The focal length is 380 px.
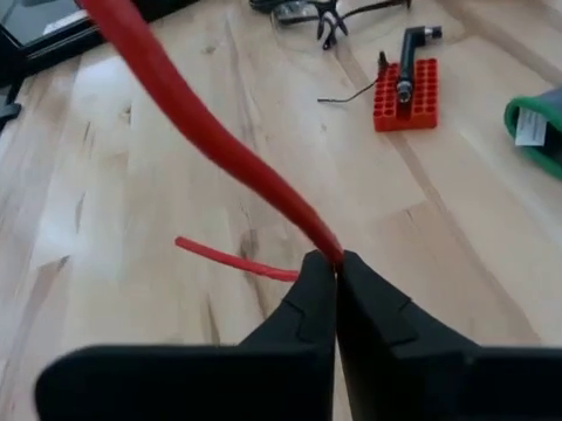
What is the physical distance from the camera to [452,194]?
232 mm

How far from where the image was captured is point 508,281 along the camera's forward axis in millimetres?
192

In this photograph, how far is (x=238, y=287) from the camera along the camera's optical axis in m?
0.244

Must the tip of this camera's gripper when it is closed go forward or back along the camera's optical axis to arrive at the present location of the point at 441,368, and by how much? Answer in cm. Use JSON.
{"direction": "back", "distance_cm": 6.4}

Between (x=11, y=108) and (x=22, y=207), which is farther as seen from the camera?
(x=11, y=108)

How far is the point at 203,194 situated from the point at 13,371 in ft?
0.573

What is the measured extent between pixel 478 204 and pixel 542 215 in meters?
0.034

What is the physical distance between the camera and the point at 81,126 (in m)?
0.433

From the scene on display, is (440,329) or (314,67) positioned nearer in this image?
(440,329)

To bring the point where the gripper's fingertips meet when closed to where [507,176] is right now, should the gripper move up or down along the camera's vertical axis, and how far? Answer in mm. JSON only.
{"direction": "up", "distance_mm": 39}

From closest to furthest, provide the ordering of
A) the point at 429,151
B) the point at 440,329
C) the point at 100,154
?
the point at 440,329 < the point at 429,151 < the point at 100,154

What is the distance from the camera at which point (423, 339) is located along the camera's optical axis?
5.9 centimetres

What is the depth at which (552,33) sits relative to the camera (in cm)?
28.4

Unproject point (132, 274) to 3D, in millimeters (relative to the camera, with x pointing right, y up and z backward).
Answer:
(-107, -46, -279)

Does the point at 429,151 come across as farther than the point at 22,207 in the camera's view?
No

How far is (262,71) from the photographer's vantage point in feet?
1.253

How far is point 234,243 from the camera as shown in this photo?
10.44 inches

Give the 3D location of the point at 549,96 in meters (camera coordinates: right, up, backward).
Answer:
(0.164, 0.069, -0.221)

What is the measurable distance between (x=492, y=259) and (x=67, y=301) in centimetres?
28.7

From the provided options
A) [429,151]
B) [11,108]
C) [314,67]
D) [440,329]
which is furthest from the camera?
[11,108]

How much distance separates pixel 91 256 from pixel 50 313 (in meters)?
0.048

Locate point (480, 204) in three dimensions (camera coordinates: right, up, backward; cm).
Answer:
(12.0, 0.4, -22.2)

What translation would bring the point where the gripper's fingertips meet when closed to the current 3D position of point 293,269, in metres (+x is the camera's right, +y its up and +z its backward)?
(-0.007, -0.019, -0.129)

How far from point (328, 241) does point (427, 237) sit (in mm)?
149

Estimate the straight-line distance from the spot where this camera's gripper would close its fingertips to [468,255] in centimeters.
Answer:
13.3

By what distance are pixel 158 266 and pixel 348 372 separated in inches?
8.38

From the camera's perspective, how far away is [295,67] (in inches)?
14.46
